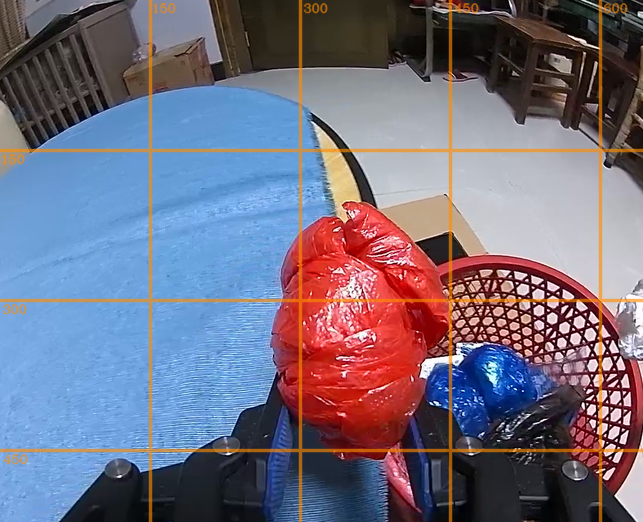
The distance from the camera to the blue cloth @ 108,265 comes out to 296 mm.
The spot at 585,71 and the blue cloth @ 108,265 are 2038 mm apart.
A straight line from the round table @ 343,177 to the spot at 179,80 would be 2038 mm long.
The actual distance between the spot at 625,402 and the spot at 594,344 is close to 67 mm.
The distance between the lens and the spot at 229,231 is 298 mm.
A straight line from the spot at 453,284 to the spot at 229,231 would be 205 mm long.
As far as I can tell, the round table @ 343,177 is 331 mm from the camera.
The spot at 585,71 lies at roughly 1264 mm from the camera.
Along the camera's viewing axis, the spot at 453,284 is 316 mm out.
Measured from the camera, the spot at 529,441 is 196 mm away.
